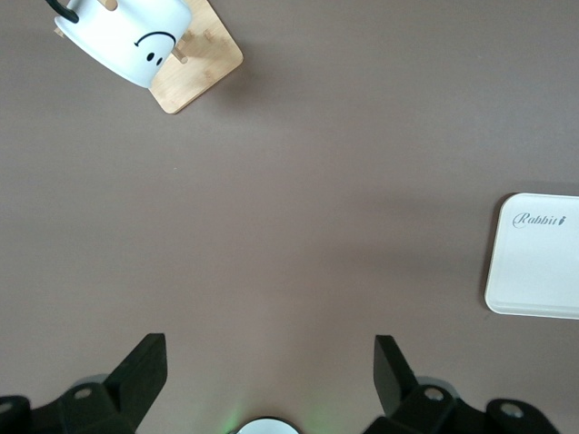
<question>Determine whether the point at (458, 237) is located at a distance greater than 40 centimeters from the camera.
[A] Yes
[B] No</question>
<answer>[A] Yes</answer>
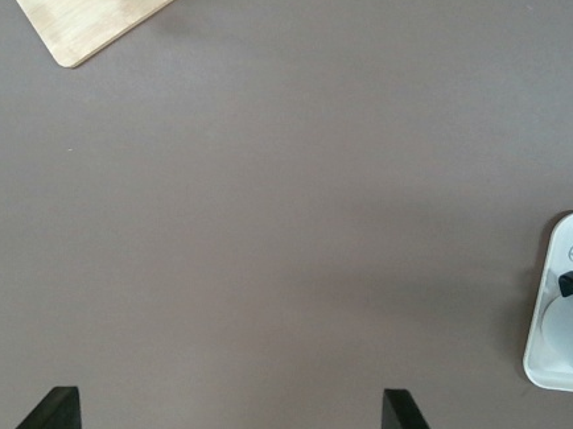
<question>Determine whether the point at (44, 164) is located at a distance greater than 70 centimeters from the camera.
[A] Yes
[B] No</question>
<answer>[B] No</answer>
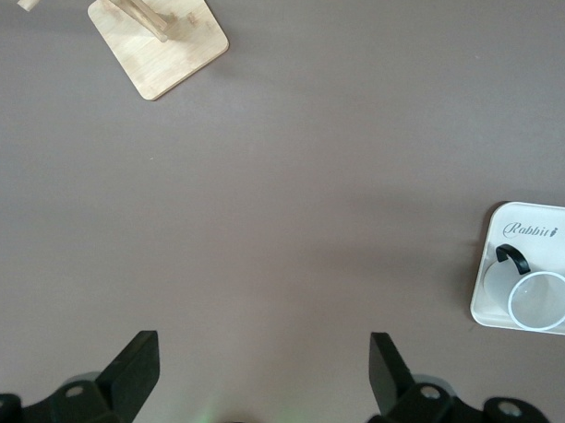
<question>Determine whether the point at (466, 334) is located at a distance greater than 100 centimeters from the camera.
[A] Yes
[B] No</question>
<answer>[B] No</answer>
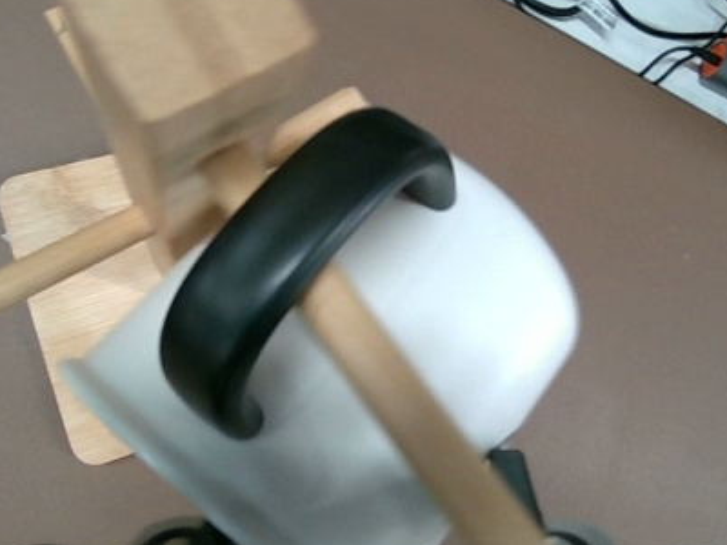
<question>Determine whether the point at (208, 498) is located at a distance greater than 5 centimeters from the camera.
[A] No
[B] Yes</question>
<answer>[B] Yes</answer>
